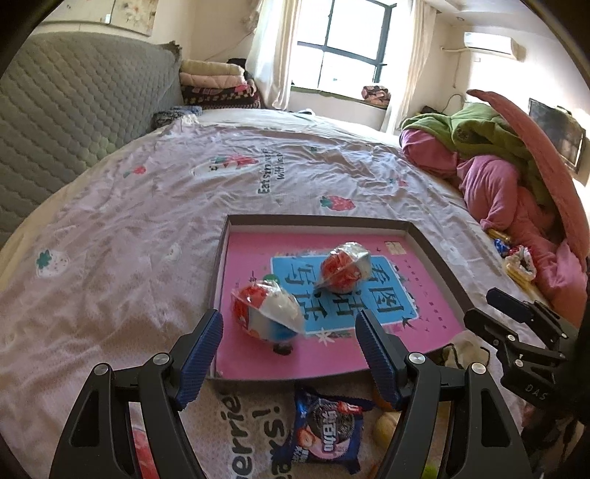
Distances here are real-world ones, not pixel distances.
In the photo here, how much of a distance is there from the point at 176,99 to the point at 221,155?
3.948ft

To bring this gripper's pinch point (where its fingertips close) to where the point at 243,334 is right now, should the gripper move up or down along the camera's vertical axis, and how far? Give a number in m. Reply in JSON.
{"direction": "down", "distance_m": 0.043}

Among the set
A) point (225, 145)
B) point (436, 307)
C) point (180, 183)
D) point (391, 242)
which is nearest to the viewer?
point (436, 307)

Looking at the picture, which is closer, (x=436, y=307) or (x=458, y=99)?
(x=436, y=307)

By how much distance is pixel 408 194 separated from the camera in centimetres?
51.7

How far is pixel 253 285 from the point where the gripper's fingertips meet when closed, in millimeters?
71

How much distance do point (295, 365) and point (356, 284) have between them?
0.11 metres

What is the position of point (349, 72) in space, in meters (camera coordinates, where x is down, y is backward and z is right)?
(-2.703, -2.544, 0.863)

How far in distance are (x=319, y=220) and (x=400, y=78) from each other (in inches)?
121.30

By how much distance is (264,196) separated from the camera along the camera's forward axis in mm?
416

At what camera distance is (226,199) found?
0.39 metres

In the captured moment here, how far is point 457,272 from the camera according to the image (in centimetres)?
31.1

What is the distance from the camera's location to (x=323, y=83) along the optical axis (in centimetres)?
265.4

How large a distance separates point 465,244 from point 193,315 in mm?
525

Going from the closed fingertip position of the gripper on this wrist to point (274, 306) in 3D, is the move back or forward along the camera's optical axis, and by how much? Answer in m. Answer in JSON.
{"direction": "forward", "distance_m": 0.050}

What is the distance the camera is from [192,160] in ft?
1.61

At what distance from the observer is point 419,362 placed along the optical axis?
2.66 inches

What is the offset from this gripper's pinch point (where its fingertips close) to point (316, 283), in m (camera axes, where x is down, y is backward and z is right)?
(-0.001, -0.117, 0.027)

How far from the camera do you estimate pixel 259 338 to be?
0.18 meters

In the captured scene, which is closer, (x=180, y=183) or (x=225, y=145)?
(x=180, y=183)

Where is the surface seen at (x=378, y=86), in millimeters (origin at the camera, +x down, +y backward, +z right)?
(-2137, -2180, 1109)

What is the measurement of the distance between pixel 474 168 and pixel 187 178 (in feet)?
2.82

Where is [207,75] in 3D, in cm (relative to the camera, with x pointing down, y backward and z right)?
(-133.6, -123.8, -63.2)

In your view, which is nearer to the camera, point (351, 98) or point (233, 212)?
point (233, 212)

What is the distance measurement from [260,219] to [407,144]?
2.806ft

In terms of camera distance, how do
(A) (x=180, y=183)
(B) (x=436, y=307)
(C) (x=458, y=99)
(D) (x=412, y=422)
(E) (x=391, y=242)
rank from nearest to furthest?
(D) (x=412, y=422)
(B) (x=436, y=307)
(E) (x=391, y=242)
(A) (x=180, y=183)
(C) (x=458, y=99)

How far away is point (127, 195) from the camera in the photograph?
0.35 m
